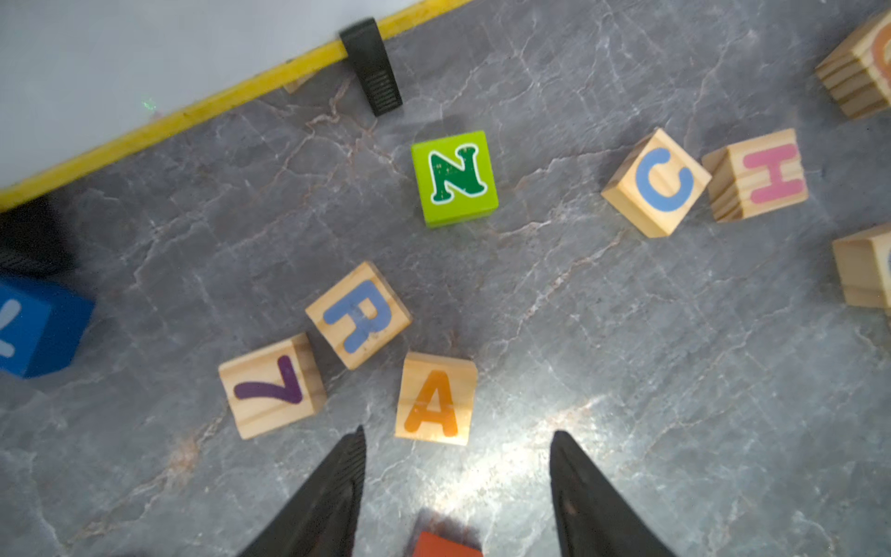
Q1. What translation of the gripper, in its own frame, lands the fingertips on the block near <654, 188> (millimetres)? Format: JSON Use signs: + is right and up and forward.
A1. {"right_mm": 84, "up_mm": 60, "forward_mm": 65}

